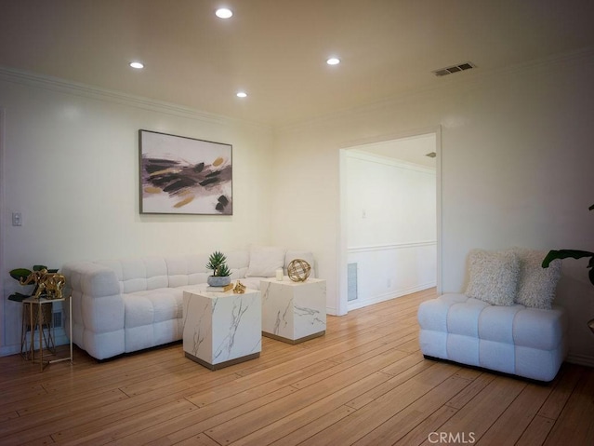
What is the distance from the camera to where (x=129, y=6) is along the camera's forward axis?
2.69m

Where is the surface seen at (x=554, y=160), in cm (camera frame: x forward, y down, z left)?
(359, -55, -228)

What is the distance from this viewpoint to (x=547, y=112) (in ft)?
11.9

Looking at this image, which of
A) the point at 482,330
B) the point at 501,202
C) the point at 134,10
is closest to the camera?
the point at 134,10

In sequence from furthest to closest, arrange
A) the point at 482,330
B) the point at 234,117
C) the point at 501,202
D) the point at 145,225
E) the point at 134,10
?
the point at 234,117, the point at 145,225, the point at 501,202, the point at 482,330, the point at 134,10

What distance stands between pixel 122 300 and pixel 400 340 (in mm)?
2746

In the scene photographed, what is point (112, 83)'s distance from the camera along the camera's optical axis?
4.17 m

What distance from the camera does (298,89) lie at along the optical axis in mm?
4406

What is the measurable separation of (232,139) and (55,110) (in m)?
2.18

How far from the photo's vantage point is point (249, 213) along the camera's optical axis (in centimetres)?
582

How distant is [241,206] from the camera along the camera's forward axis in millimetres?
5710

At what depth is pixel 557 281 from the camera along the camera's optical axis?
336 cm

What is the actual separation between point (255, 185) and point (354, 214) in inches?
58.8

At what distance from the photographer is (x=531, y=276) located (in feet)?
11.3

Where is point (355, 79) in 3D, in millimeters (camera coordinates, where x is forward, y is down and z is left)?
(4087, -1441, -589)

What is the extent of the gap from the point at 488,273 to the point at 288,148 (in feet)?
10.9

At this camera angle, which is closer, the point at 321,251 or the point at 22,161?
the point at 22,161

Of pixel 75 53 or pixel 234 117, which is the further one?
pixel 234 117

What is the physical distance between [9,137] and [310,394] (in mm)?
3567

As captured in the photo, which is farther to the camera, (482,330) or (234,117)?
(234,117)

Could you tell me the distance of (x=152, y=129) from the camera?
188 inches

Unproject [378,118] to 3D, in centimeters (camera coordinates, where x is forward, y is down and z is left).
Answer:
(485, -124, -98)

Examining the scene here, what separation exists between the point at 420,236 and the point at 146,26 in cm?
565
